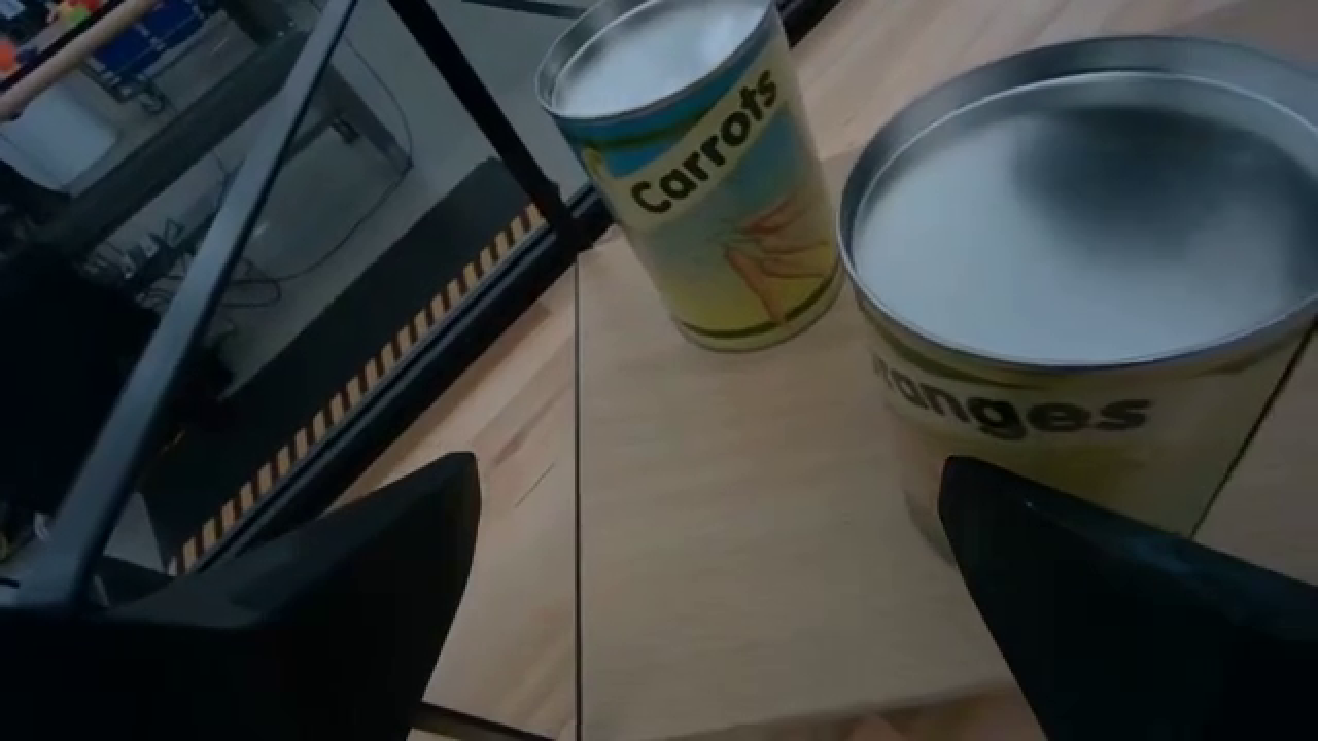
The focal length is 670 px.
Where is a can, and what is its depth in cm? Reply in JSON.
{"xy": [666, 79], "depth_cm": 17.3}
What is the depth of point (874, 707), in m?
0.162
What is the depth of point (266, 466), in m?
1.719
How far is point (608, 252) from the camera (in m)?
0.302
